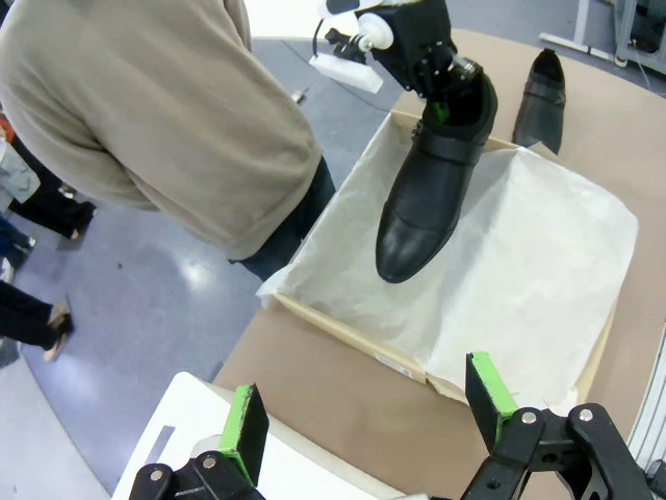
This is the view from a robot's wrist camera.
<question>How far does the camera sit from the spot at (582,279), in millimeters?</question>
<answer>Around 437 millimeters.</answer>
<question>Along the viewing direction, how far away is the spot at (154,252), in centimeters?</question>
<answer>Around 204.4 centimeters.</answer>
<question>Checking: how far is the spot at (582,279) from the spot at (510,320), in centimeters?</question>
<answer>Around 13.3 centimeters.</answer>
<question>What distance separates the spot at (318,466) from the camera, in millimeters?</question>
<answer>Around 351 millimeters.</answer>
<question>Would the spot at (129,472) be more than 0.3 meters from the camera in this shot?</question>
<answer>Yep.</answer>
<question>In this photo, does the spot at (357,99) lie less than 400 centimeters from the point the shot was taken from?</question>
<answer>Yep.</answer>
